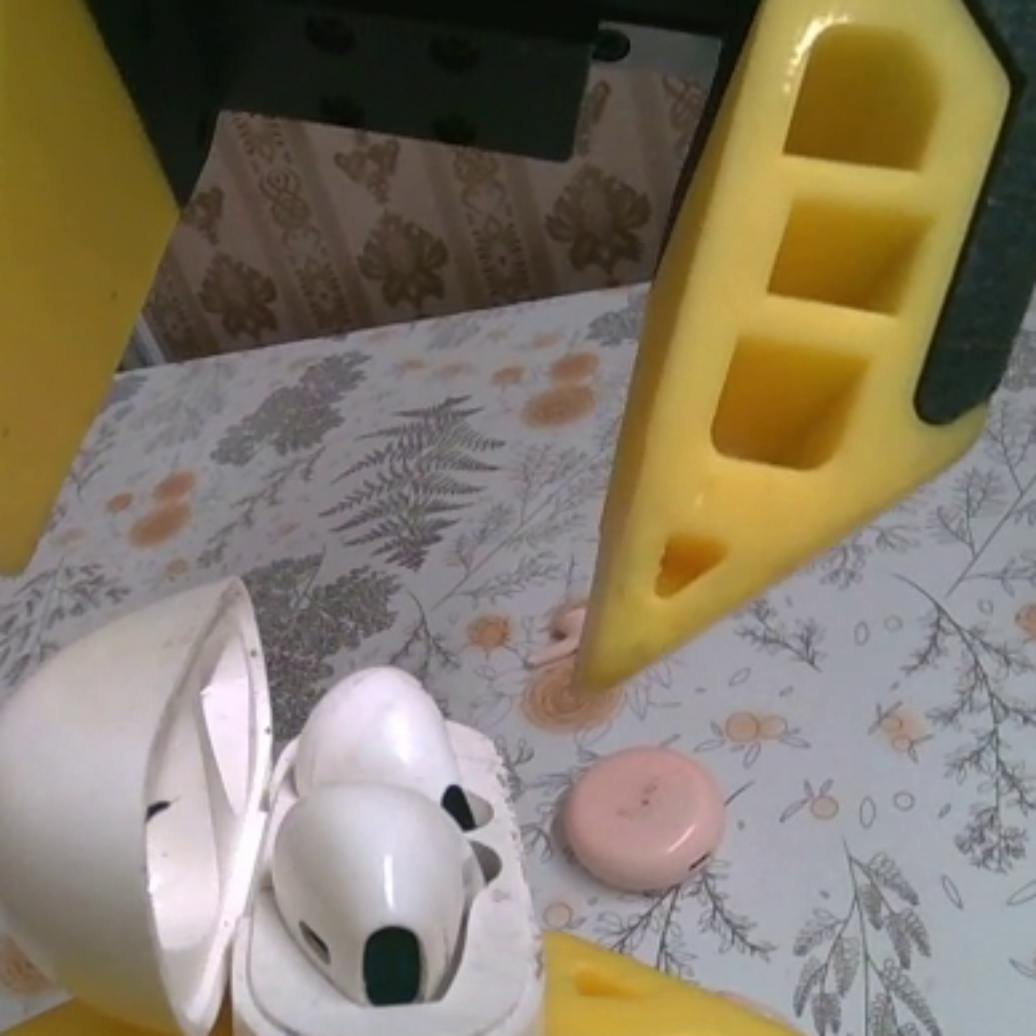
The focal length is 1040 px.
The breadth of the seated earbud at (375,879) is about 1.3 centimetres.
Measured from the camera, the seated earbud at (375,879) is 6.2 centimetres away.
